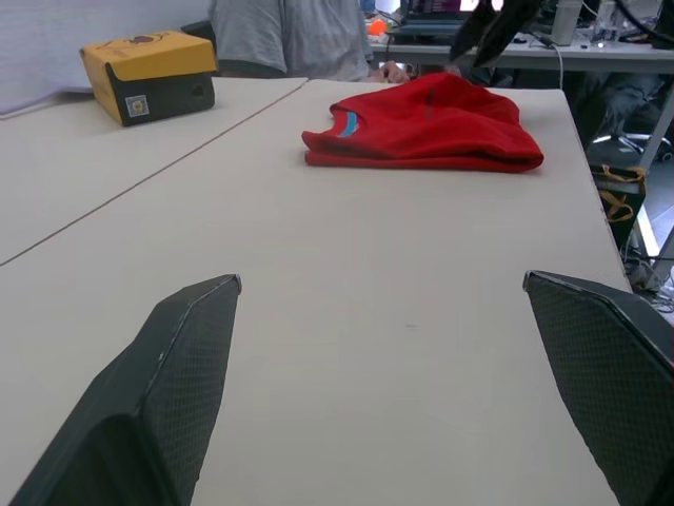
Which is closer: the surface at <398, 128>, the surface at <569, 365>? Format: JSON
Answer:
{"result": "surface at <569, 365>"}
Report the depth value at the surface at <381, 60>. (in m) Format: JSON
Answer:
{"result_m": 1.019}
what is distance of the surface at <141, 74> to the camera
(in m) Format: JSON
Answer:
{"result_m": 0.498}
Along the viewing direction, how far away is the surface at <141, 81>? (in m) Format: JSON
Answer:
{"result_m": 0.504}
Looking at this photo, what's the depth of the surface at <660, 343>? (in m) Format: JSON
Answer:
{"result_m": 0.062}
